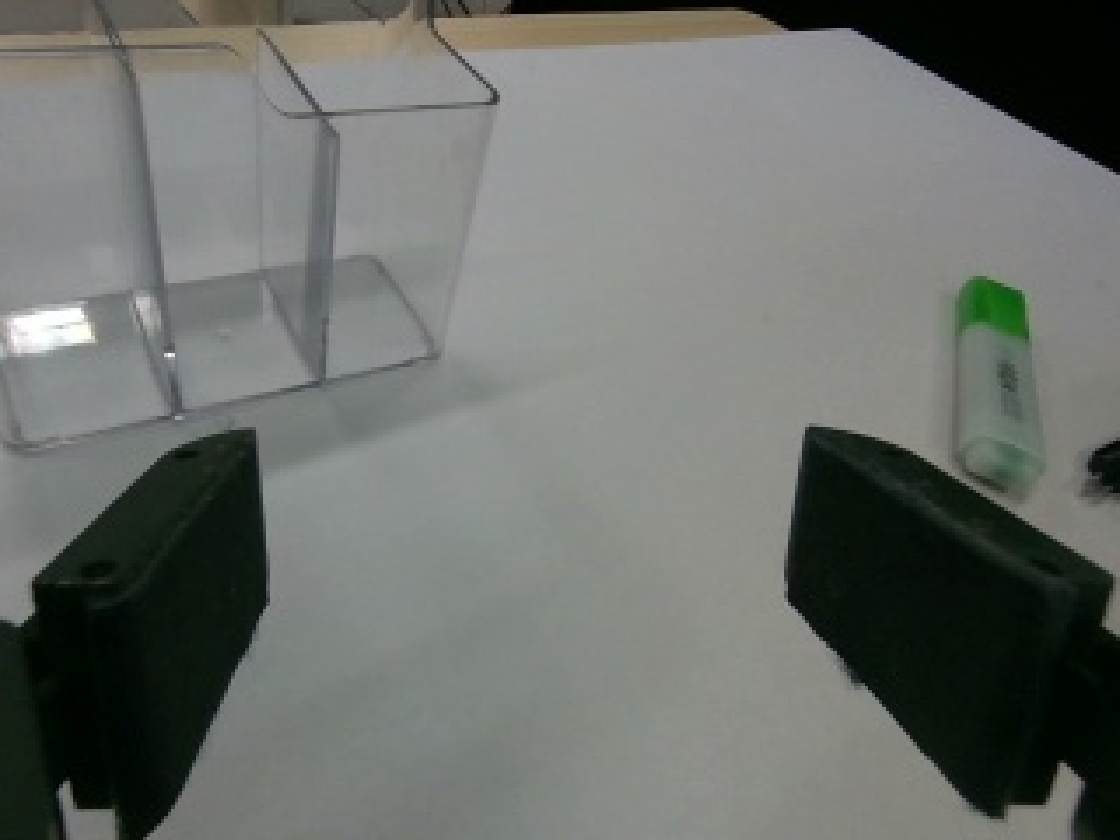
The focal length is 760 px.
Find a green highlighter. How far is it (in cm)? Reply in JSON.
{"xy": [995, 446], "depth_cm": 24.5}
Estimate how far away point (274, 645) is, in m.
0.168
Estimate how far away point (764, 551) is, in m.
0.215
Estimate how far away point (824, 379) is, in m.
0.275
